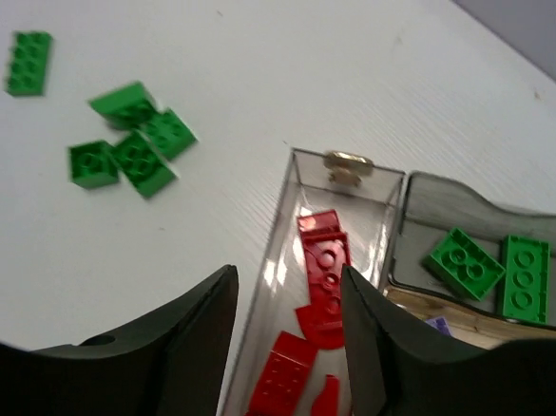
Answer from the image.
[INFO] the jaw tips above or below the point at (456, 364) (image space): above
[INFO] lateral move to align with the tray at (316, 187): right: 1.5 centimetres
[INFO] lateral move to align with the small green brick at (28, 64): left: 25.5 centimetres
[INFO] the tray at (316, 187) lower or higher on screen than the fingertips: higher
